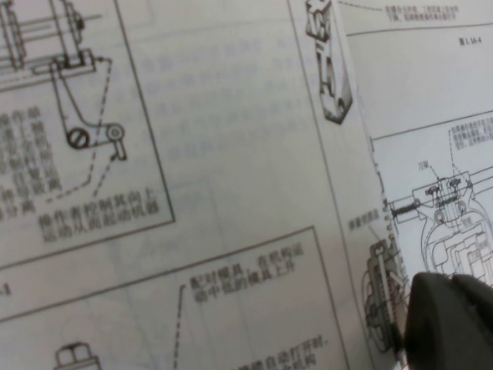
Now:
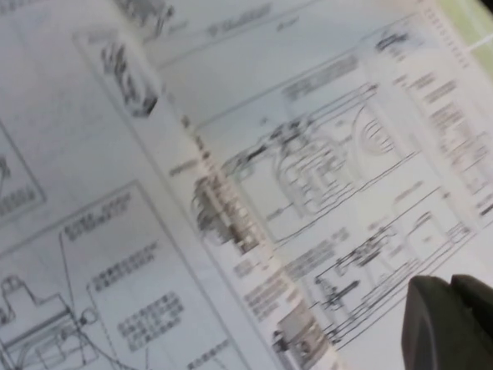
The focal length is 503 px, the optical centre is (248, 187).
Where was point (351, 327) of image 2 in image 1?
out of view
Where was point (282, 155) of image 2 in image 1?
[434, 222]
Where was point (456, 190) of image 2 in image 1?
out of view
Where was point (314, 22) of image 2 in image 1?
out of view
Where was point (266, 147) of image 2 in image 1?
[418, 205]
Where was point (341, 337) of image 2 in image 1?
out of view
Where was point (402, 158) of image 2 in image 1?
out of view
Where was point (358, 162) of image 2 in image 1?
out of view
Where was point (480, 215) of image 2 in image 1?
out of view
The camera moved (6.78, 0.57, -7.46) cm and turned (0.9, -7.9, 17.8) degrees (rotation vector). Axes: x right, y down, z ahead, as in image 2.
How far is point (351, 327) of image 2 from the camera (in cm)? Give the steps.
Same point in image 1: out of view, so can't triangulate
Depth by eye ~ 22.0 cm
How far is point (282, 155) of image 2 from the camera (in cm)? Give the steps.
Same point in image 1: (434, 222)
Lens distortion: small
Without the rotation = (434, 222) rotated by (-0.9, 7.9, -17.8) degrees = (520, 159)
Shift in x = 520 - 282 = 238 px
Pixels from centre = 520 - 248 = 272 px
Depth = (focal length * move right - pixels from centre * move ahead) / shift = (503 * 6.78 - 272 * (-7.46)) / 238 = (3410.34 - (-2029.12)) / 238 = 5439.46 / 238 = 22.9 cm
